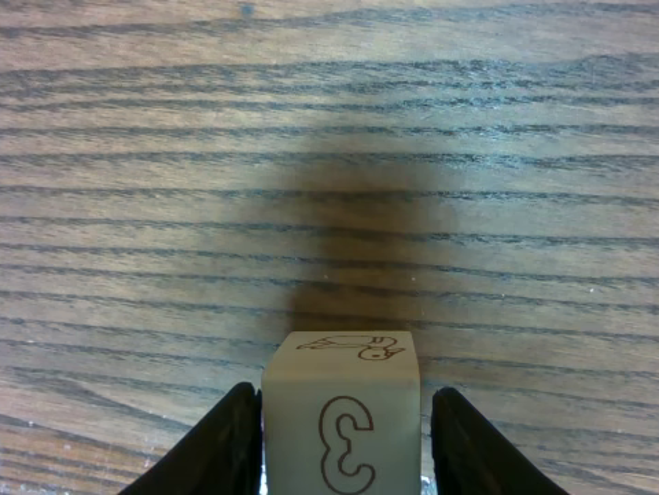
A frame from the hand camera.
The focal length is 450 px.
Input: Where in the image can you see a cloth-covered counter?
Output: Not visible.
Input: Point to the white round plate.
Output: White round plate not found.
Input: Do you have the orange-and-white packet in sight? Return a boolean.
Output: False
